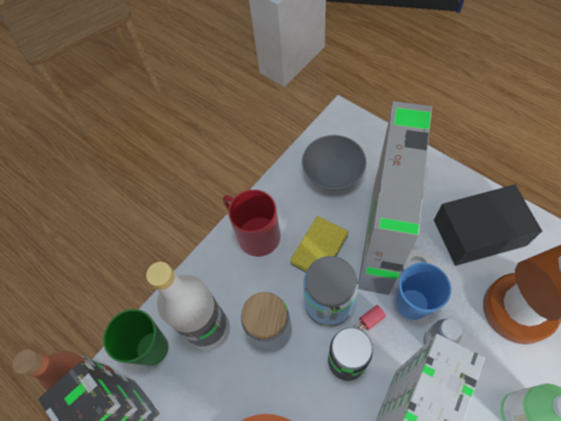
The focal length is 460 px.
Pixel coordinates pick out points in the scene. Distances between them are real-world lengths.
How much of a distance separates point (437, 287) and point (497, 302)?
10.9 centimetres

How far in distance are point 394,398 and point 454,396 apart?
0.152 meters

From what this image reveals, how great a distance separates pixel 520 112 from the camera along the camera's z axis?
202.4 centimetres

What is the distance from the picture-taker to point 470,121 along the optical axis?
6.627 feet

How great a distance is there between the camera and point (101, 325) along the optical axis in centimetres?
171.5

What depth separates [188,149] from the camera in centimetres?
205.1

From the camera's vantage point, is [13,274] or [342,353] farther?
[13,274]

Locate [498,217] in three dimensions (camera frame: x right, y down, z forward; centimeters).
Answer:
(38.3, 1.2, 81.1)

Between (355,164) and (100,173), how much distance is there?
1.437 metres

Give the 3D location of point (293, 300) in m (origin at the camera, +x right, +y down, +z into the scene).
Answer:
(0.023, 0.163, 0.839)

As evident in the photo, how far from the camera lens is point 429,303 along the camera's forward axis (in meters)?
0.808

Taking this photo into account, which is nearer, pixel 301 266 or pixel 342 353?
pixel 342 353

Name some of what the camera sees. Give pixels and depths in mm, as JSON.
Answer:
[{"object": "box", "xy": [396, 197], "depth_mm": 620}, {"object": "cup", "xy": [135, 338], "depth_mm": 803}, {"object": "mug", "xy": [254, 217], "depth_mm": 913}]

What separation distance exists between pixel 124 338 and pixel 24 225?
1422mm

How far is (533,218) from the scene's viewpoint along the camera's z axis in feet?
2.643

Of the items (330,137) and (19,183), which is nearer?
(330,137)

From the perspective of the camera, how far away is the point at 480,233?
80.0cm

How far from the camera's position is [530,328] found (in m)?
0.756
